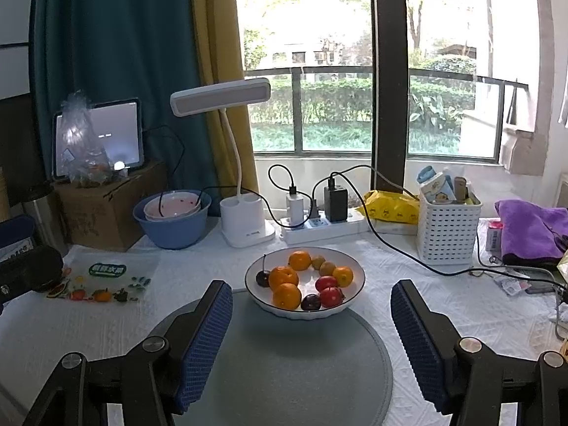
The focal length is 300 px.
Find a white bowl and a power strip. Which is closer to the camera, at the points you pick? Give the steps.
White bowl: at (270, 307), depth ~ 36.9 cm
Power strip: at (319, 227), depth ~ 59.9 cm
Depths: 36.9 < 59.9
Closer to the camera: white bowl
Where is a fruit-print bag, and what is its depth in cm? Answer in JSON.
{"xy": [100, 276], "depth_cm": 45.3}
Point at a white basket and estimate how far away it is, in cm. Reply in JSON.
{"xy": [448, 227], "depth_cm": 46.4}
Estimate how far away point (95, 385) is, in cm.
5.5
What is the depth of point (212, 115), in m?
0.573
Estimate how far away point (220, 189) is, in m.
0.668
